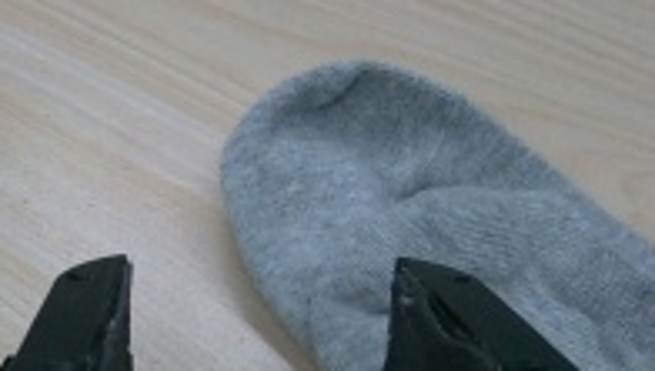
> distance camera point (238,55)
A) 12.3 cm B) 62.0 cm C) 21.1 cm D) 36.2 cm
C) 21.1 cm
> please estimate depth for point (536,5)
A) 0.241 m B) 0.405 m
A) 0.241 m
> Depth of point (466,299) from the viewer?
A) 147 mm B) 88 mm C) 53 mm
B) 88 mm
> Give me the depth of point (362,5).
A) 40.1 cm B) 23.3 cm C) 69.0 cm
B) 23.3 cm
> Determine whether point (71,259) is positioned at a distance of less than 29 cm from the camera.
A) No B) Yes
B) Yes
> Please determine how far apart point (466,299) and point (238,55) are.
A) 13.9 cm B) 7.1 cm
A) 13.9 cm
